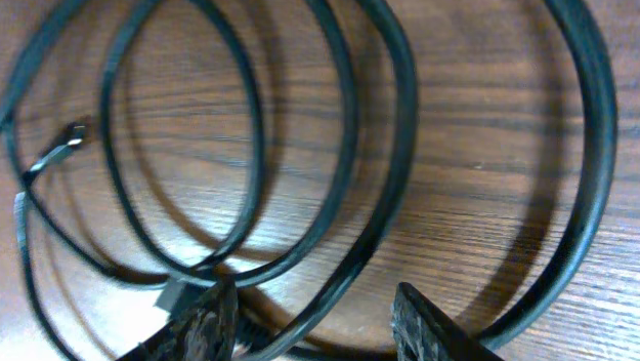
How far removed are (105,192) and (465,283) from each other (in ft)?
0.570

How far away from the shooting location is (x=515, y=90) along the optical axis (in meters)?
0.088

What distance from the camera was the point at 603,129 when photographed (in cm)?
7.8

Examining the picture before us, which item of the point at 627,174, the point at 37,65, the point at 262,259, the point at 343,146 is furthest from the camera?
the point at 37,65

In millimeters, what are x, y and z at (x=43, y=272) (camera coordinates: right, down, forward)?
(-181, 60, 214)

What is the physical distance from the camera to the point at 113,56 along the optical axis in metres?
0.153

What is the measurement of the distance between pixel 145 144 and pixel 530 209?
0.154m

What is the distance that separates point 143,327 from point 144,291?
0.022m

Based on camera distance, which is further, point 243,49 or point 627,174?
point 243,49

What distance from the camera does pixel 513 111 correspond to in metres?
0.089

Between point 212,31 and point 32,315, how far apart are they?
0.245 metres

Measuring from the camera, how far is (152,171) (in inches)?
6.06

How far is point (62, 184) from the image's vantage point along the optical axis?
189mm

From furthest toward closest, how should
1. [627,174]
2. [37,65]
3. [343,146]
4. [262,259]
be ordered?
[37,65] → [262,259] → [343,146] → [627,174]

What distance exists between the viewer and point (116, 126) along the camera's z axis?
0.526 ft

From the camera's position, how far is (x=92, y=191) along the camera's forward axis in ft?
0.581

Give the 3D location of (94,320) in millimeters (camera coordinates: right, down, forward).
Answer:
(-135, 84, 197)

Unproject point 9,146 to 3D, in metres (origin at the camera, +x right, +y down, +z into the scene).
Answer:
(-0.190, -0.021, 0.200)

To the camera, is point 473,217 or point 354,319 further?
point 354,319

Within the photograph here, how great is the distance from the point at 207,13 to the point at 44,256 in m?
0.195

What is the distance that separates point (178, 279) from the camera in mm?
144

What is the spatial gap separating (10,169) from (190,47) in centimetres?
17.4

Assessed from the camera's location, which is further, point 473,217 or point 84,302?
point 84,302
